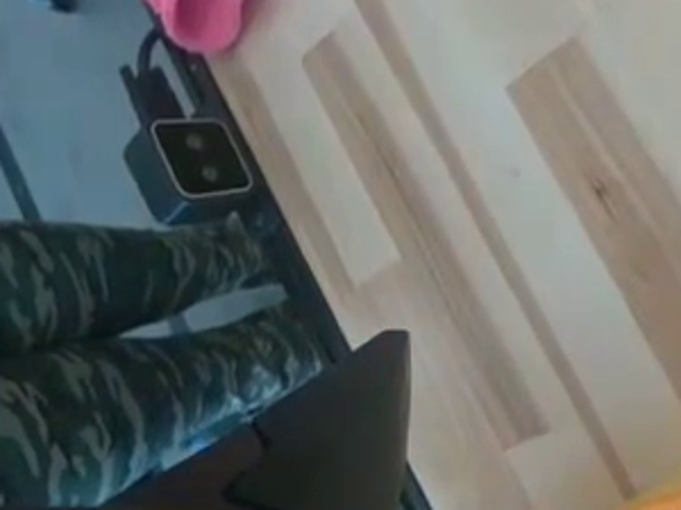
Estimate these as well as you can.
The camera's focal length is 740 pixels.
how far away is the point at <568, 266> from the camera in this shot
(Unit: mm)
around 296 mm
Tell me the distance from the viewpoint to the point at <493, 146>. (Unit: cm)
around 31.1 cm
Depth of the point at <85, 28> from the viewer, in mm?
around 1683 mm
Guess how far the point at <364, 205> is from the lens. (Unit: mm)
around 359 mm
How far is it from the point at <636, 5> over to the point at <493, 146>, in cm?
around 8.2 cm
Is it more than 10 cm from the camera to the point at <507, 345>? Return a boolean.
true
